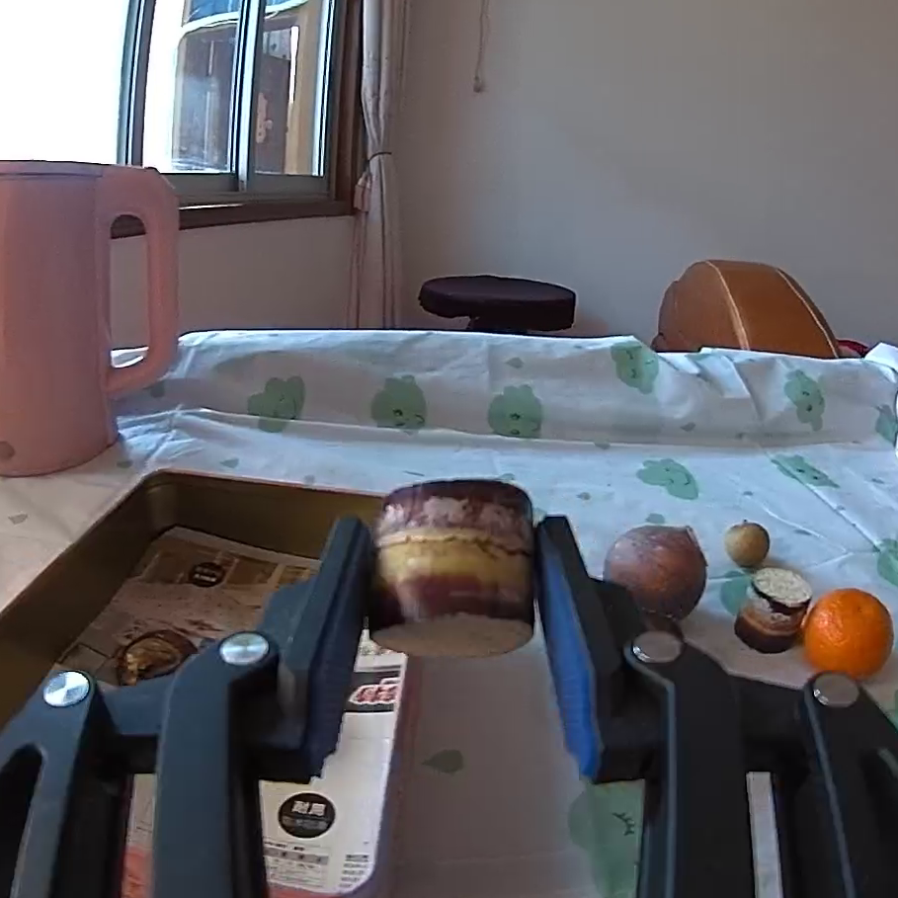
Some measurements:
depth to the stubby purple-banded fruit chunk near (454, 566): 4 inches
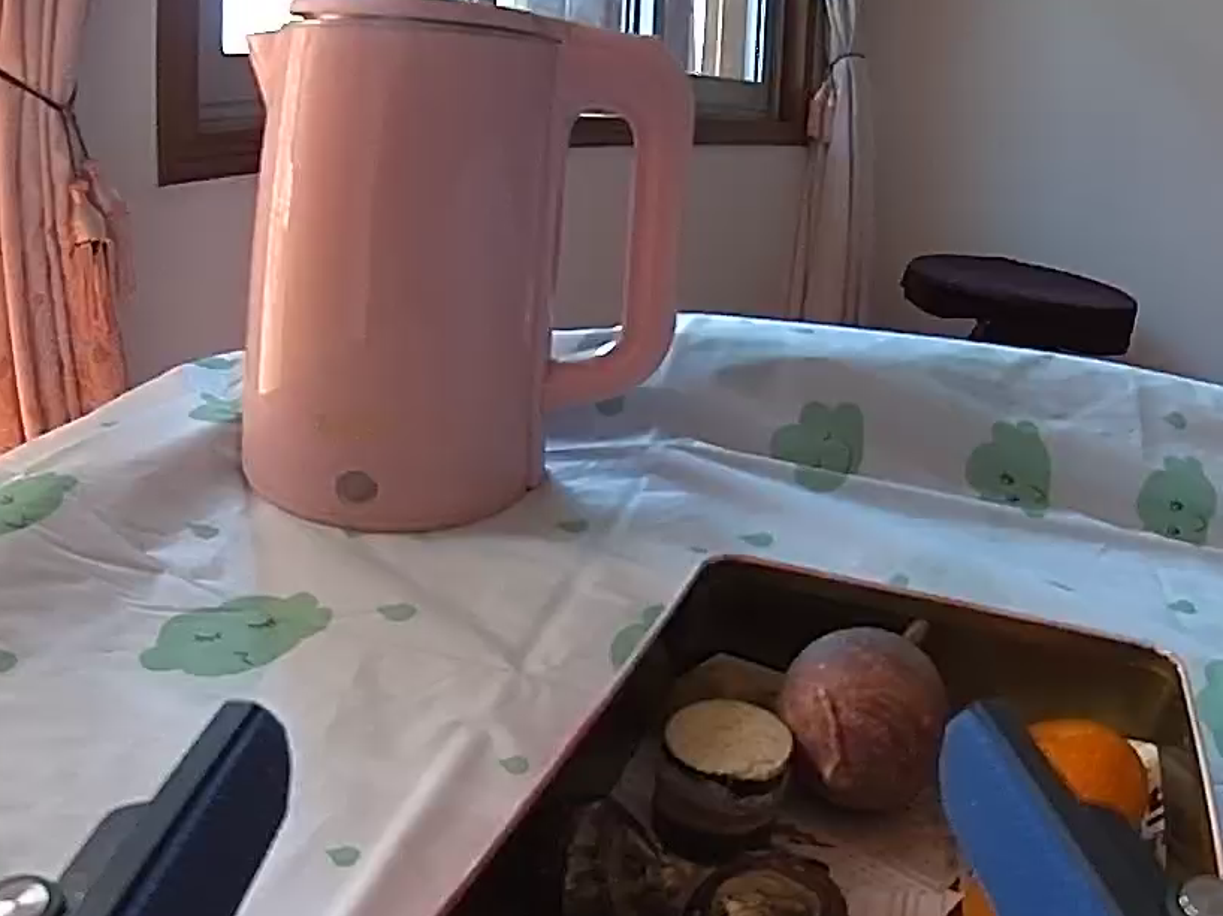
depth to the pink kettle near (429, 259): 14 inches
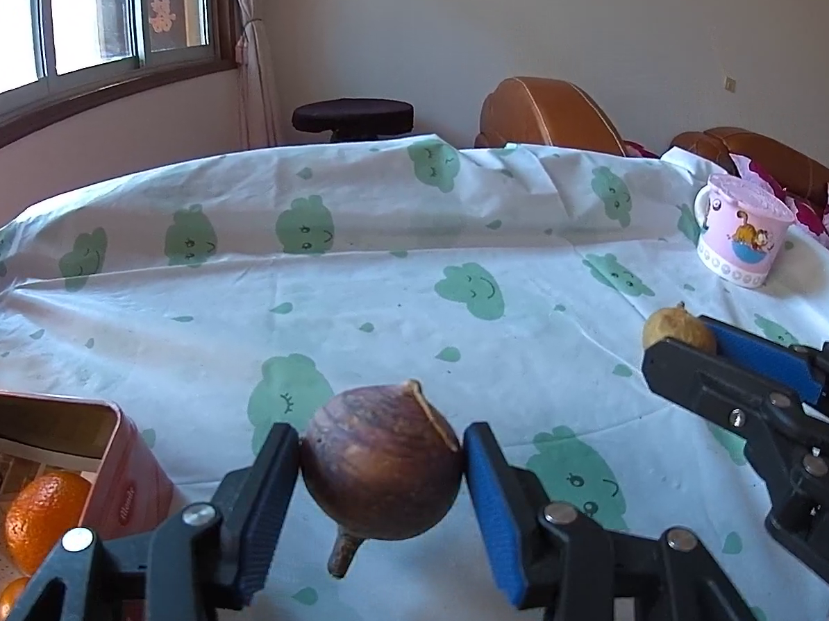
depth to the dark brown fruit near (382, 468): 4 inches
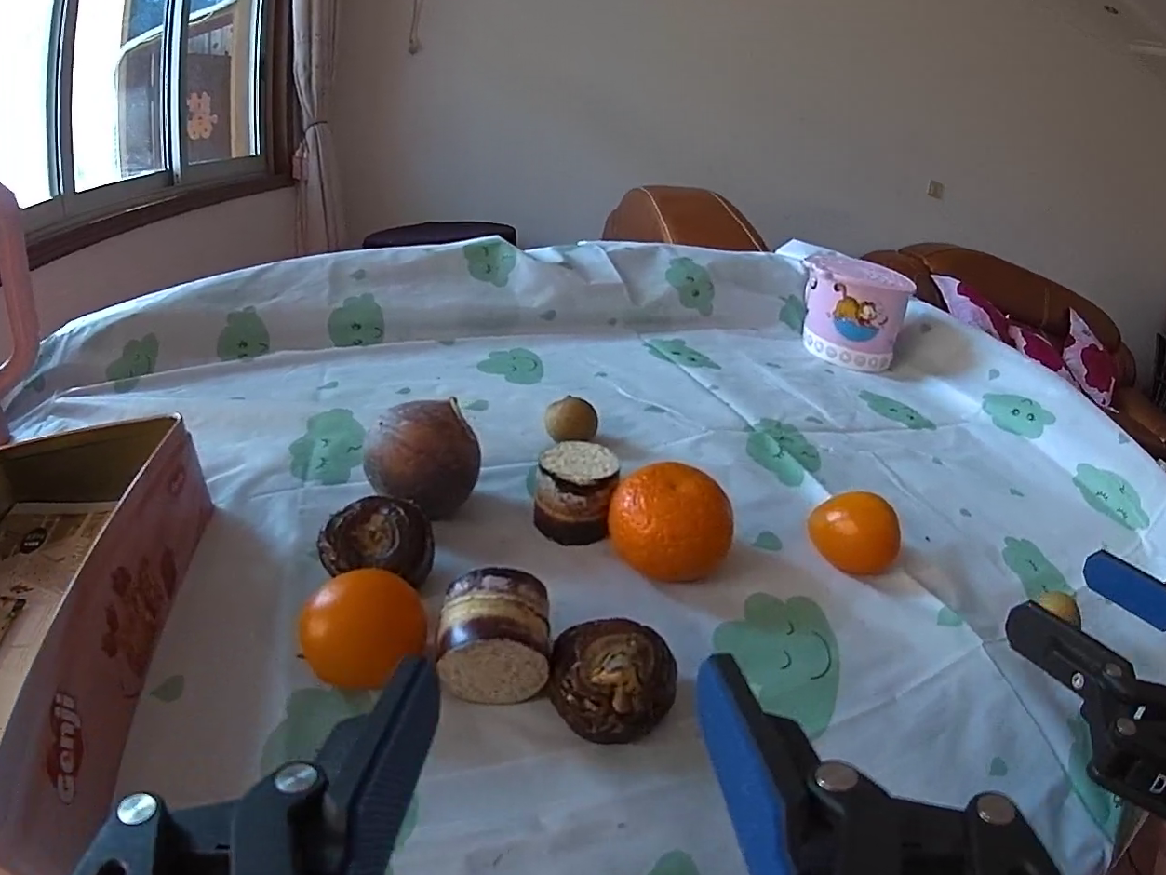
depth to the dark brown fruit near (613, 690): 6 inches
